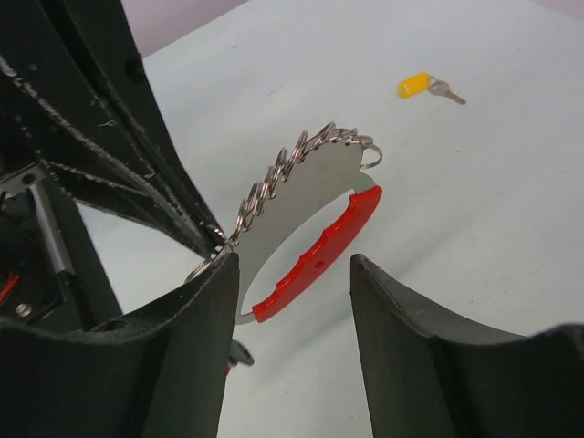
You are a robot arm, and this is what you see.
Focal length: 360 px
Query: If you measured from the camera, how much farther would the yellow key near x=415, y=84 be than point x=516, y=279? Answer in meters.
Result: 0.13
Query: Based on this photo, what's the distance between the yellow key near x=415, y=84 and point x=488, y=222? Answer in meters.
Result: 0.21
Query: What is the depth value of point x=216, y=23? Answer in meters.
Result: 0.63
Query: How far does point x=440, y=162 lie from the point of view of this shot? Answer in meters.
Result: 0.41
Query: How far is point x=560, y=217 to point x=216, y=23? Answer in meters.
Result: 0.60
